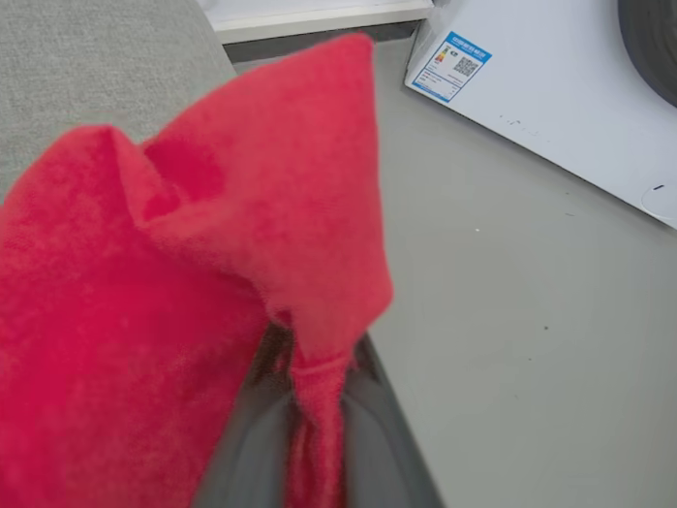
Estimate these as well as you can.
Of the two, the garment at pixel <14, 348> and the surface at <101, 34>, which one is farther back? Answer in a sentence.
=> Between the garment at pixel <14, 348> and the surface at <101, 34>, the greater distance from the camera belongs to the surface at <101, 34>.
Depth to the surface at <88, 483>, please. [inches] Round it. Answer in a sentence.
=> From the viewpoint of this photo, the surface at <88, 483> is 5 inches away.
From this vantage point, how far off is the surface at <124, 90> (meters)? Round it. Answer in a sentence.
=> The surface at <124, 90> sits 0.23 meters from the camera.
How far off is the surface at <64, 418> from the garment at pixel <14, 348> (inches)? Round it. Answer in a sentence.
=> The actual distance between the garment at pixel <14, 348> and the surface at <64, 418> is close to 1 inch.
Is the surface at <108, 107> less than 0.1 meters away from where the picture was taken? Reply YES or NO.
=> NO
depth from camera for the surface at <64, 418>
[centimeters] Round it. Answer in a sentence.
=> The distance between the lens and the surface at <64, 418> is 14 centimeters.
